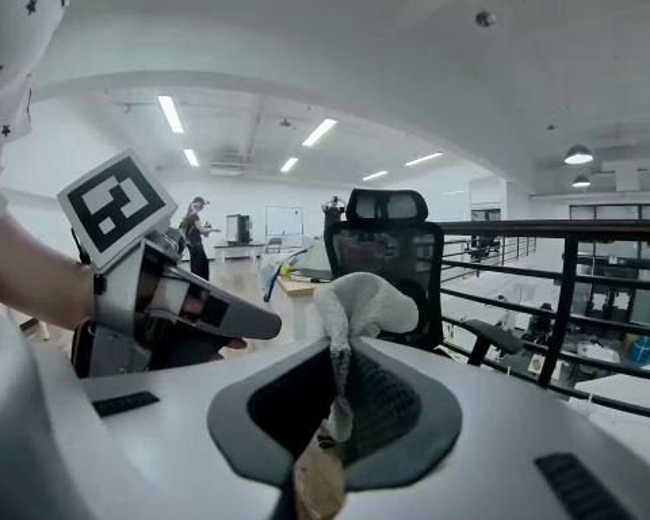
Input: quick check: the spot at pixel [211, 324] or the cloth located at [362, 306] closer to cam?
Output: the cloth located at [362, 306]
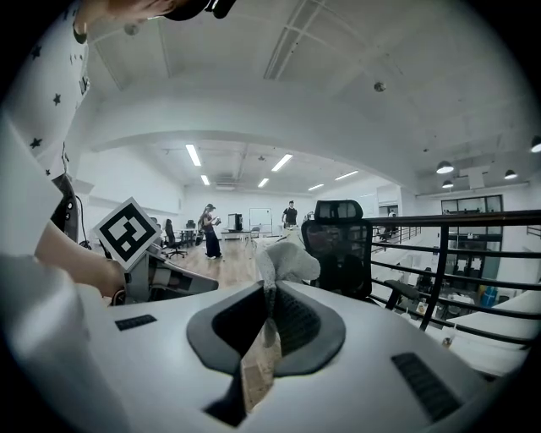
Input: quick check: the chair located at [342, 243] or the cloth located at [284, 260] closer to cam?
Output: the cloth
